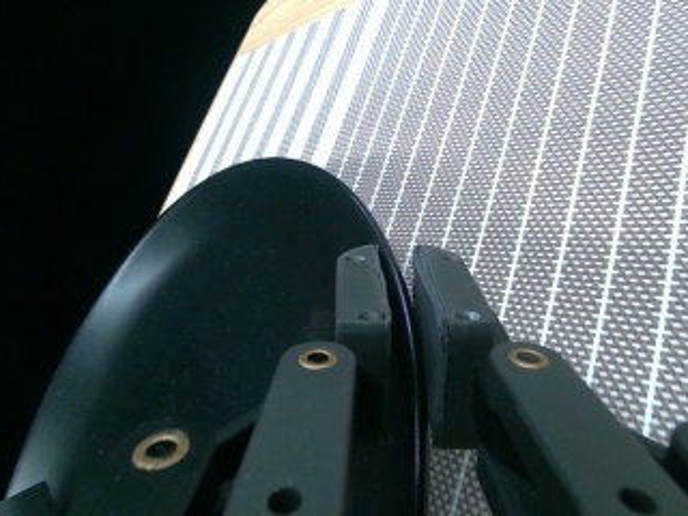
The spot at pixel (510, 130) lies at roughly 6.0 inches from the camera.
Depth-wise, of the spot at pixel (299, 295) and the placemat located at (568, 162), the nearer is the placemat located at (568, 162).
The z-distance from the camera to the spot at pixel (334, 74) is 9.6 inches.
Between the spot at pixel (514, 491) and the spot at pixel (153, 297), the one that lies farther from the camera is the spot at pixel (153, 297).
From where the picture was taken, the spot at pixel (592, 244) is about 4.7 inches away.
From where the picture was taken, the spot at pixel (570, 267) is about 4.7 inches away.
